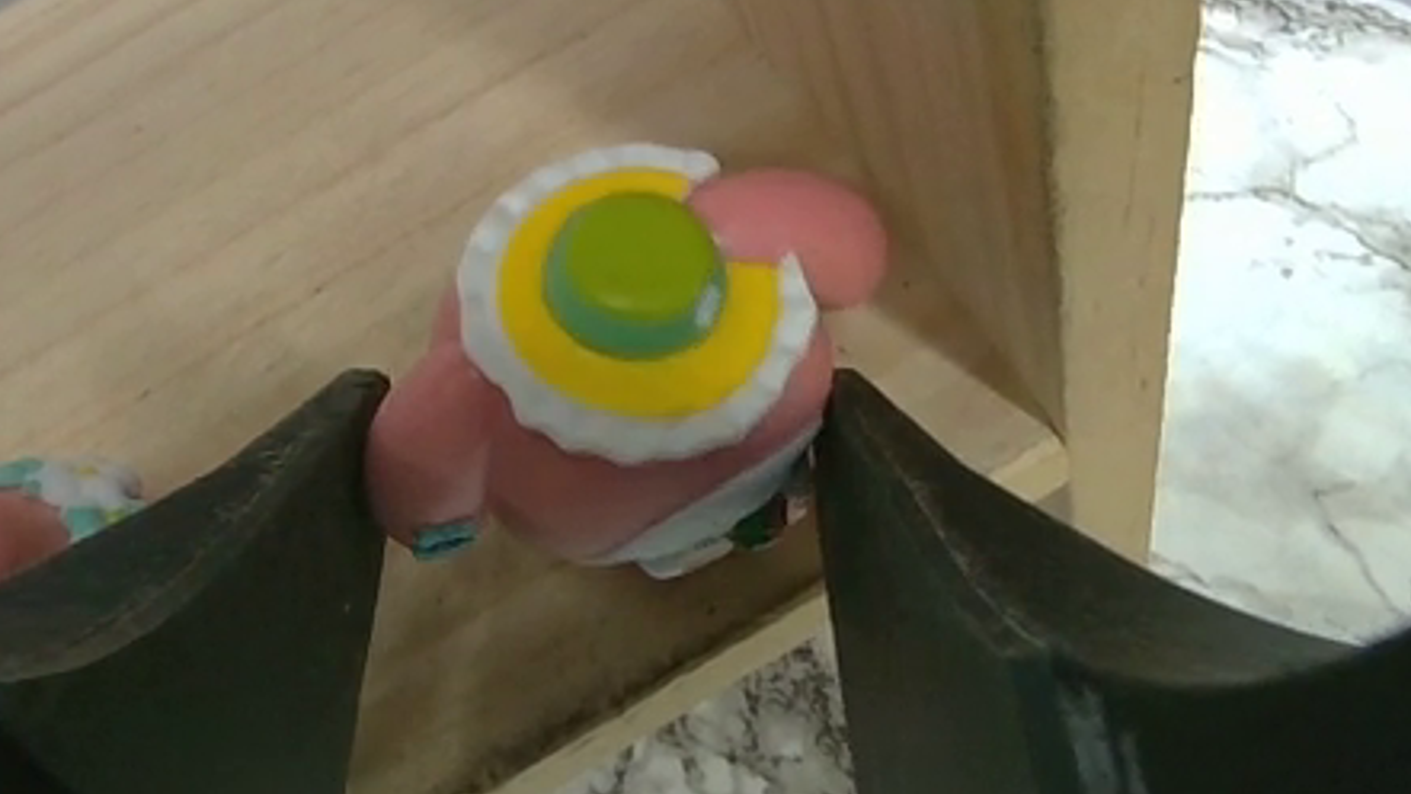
Is the width of the pink plastic toy at (x=619, y=388) above 83 mm?
1) Yes 2) No
2)

Please report the distance between the lens and the pink plastic toy at (x=619, y=388).
1) 80 mm 2) 38 mm 3) 116 mm 4) 55 mm
3)

